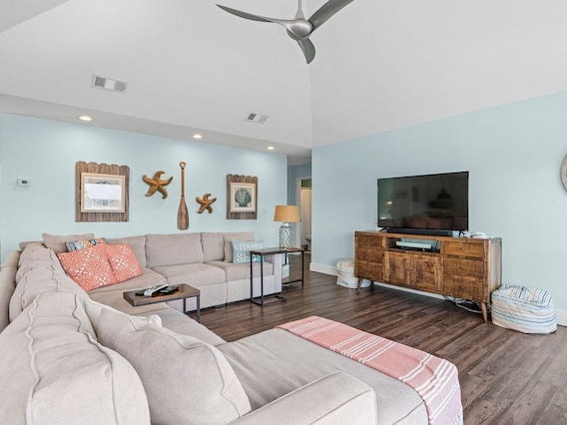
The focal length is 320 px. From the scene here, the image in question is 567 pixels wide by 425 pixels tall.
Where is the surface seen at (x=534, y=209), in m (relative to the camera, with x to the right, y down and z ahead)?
(2.88, -0.04, 3.60)

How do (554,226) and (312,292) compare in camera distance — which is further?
(312,292)

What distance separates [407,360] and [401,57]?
3479 mm

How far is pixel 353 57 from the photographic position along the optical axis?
401 centimetres

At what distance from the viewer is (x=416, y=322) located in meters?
3.48

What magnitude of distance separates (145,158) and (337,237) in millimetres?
3587

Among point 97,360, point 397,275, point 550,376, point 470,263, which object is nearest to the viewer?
point 97,360

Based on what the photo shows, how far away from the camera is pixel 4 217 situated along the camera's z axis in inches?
161

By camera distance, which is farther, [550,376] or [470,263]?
[470,263]

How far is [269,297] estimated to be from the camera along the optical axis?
4498mm

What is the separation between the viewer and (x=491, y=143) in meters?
3.93

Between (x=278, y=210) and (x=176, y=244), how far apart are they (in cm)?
155

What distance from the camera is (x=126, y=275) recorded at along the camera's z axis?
3525 millimetres

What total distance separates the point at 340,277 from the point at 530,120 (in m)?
3.26

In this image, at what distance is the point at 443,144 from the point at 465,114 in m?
0.45

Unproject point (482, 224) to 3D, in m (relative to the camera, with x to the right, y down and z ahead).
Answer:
(2.55, 0.16, 4.03)

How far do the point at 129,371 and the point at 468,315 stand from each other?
4.01m

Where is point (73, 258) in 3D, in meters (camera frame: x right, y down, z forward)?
(-2.15, 0.48, 3.26)

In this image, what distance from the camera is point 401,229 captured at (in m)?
4.53

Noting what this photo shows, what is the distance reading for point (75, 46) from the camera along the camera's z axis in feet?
10.1

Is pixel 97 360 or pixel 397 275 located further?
pixel 397 275

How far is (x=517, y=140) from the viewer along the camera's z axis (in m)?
3.72

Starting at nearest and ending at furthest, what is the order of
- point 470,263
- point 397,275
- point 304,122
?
point 470,263 → point 397,275 → point 304,122
